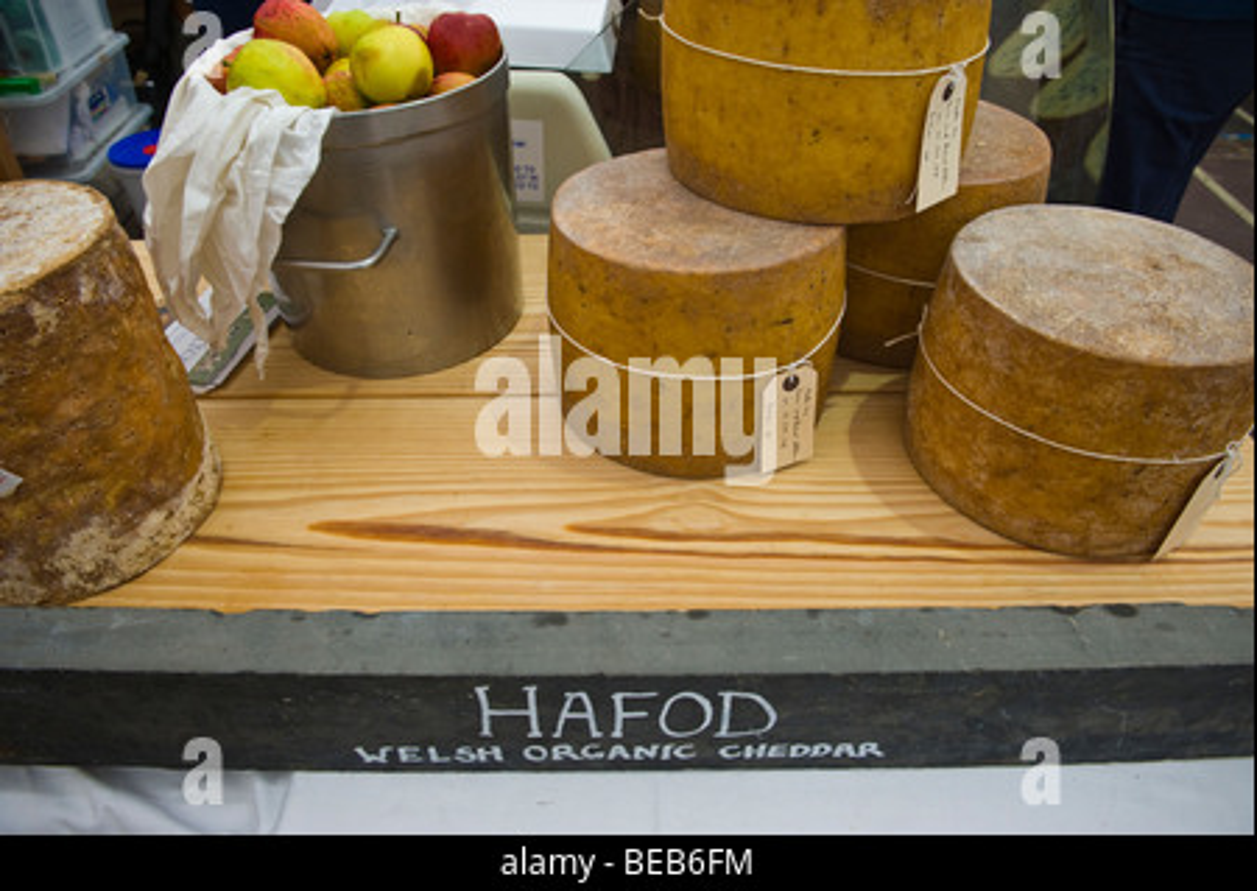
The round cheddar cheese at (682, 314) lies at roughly 44.2 inches from the camera.
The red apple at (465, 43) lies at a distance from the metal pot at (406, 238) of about 8.4 inches.
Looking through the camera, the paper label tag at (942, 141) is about 45.5 inches away.
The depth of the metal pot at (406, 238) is 50.4 inches.
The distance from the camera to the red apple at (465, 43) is 50.7 inches.
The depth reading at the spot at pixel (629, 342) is 45.5 inches.
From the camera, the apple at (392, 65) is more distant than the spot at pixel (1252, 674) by 6.4 inches.
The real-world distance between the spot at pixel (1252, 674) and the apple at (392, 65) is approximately 37.8 inches.
